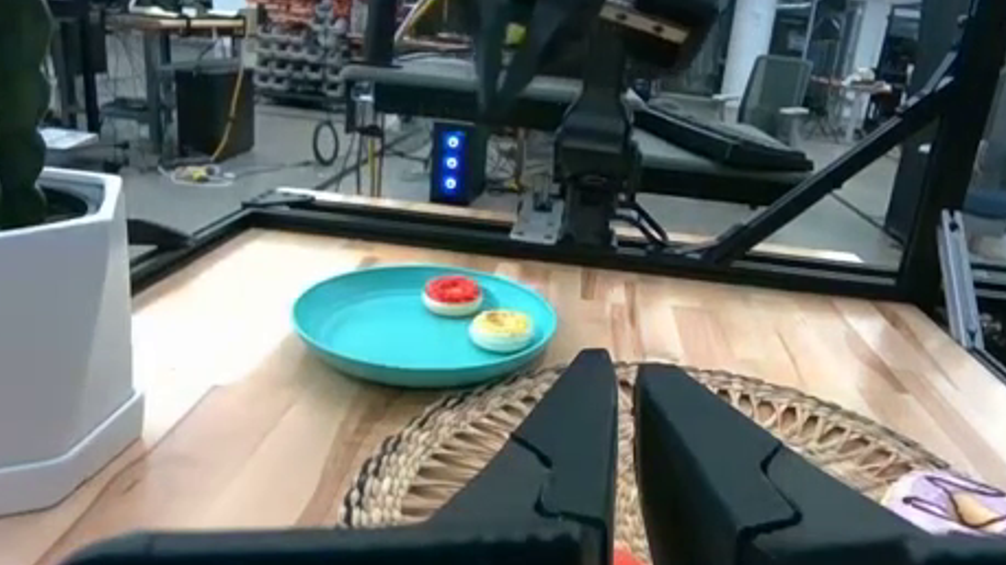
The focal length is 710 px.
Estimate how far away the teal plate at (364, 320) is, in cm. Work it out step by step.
Physical size ~ 15.8 cm
Edge pixels: (296, 327), (555, 327)
Size in pixels = 555 - 296 = 259 px
Depth = focal length * physical size / size in pixels = 710 * 15.8 / 259 = 43.3 cm
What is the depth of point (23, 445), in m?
0.28
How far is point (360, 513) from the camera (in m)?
0.29
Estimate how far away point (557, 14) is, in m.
0.32
